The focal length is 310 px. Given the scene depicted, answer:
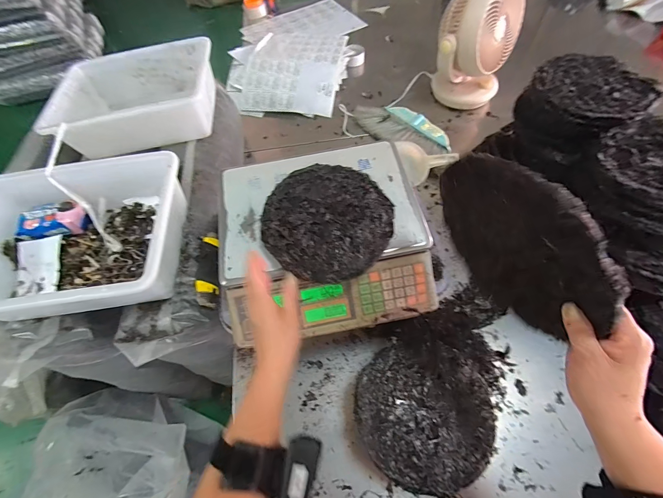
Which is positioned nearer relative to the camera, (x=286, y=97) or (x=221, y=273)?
(x=221, y=273)

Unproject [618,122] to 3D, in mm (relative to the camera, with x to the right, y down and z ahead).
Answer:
(497, -220, 532)

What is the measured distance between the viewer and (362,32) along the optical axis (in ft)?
4.398

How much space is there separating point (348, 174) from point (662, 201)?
1.445 feet

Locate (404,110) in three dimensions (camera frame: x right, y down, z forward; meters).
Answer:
(0.237, -0.445, 0.989)

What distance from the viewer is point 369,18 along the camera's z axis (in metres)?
1.395

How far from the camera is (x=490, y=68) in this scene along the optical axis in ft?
3.067

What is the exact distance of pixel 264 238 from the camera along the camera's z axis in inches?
18.13

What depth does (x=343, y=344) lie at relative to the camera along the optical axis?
66.7cm

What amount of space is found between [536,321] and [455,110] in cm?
89.5

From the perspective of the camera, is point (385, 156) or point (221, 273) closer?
point (221, 273)

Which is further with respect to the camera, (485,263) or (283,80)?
(283,80)

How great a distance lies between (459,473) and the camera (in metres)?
0.425

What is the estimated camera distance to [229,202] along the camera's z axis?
52.7cm

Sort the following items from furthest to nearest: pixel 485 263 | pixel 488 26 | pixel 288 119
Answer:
pixel 288 119, pixel 488 26, pixel 485 263

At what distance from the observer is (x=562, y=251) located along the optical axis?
0.238m

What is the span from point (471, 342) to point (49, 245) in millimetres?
857

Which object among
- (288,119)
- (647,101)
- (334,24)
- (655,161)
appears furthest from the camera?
(334,24)

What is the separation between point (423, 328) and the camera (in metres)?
0.653

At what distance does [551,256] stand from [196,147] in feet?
2.434

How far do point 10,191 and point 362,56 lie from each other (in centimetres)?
113.5

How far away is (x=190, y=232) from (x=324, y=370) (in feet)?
1.293

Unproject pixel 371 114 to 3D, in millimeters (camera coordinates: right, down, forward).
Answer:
(130, -429, 982)
